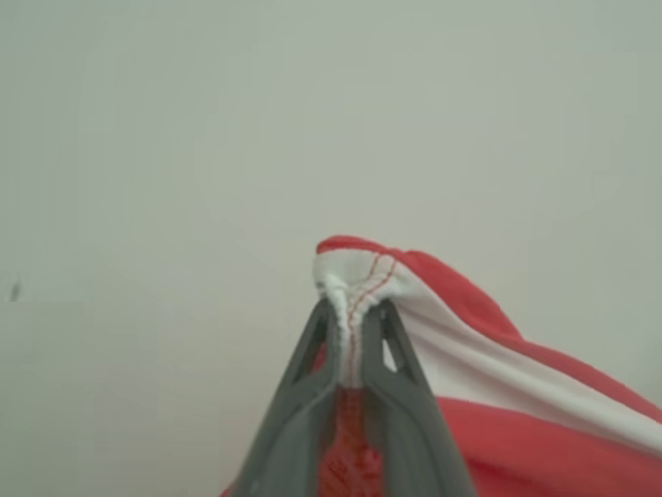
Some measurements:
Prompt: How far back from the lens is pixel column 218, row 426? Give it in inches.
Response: 12

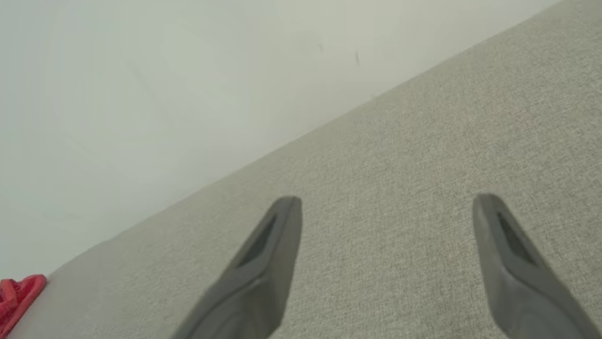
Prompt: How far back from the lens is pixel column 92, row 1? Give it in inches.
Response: 24

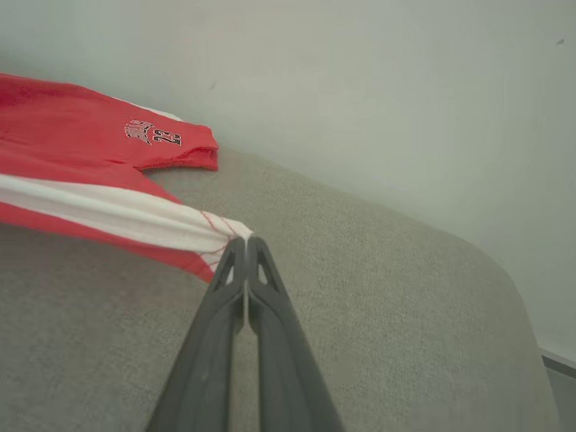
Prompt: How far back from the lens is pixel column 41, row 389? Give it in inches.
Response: 6

